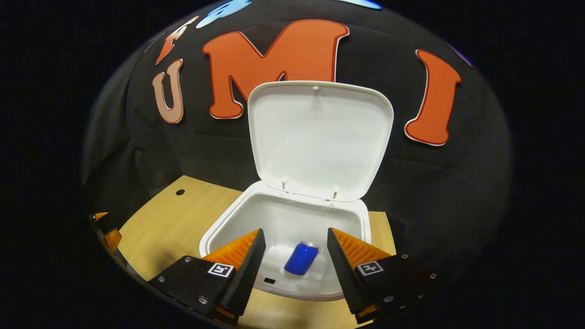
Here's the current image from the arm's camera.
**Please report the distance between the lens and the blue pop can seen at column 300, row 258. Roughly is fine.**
That's 10 in.

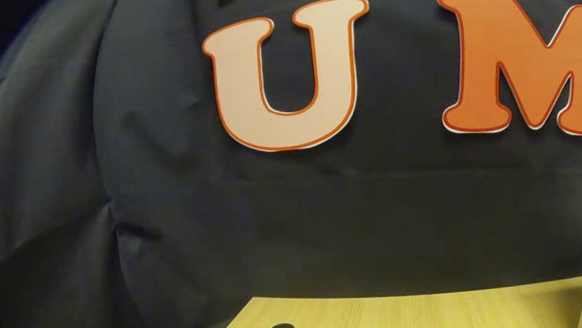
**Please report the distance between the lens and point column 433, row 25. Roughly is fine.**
That's 16 in.

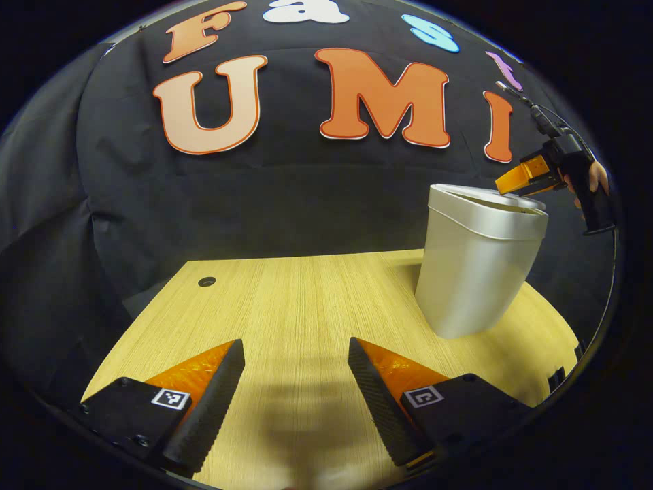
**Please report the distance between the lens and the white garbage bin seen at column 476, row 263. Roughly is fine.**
That's 11 in.

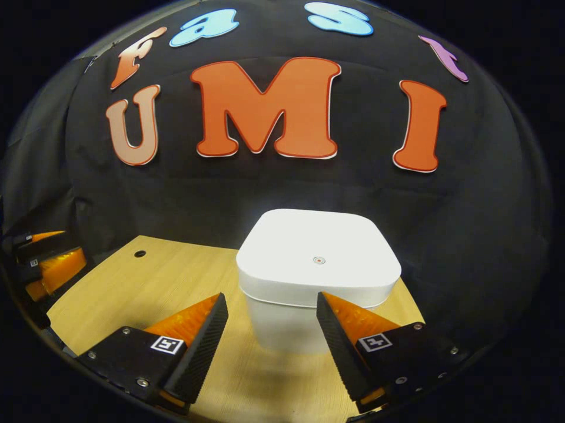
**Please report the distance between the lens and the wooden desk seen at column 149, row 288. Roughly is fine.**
That's 17 in.

